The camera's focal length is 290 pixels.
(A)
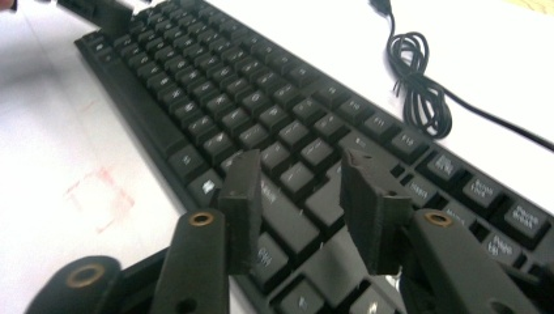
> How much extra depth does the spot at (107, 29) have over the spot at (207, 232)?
4.7 inches farther.
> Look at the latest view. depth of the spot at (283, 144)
I'd estimate 6.5 inches.
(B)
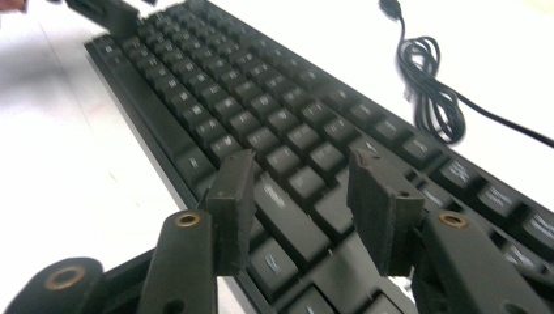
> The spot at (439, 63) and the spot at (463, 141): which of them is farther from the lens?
That's the spot at (439, 63).
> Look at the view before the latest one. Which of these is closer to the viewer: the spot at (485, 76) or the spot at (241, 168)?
It's the spot at (241, 168).
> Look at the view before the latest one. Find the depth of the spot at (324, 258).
4.9 inches, roughly.
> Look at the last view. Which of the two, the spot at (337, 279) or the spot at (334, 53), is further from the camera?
That's the spot at (334, 53).
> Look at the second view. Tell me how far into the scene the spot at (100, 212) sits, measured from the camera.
Looks like 6.5 inches.
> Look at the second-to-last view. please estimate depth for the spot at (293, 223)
About 5.2 inches.
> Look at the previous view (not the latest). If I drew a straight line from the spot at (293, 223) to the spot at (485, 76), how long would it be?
It comes to 8.0 inches.
